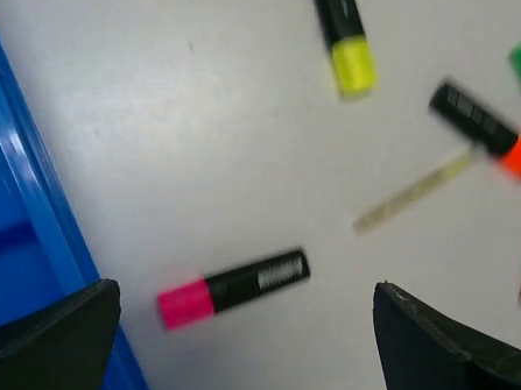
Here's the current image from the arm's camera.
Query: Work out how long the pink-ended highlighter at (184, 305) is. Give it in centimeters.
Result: About 10.5 centimeters, I think.
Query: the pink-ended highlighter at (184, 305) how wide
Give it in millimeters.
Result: My estimate is 23 millimeters.
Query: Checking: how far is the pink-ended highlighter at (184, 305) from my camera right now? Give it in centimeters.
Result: Approximately 29.6 centimeters.
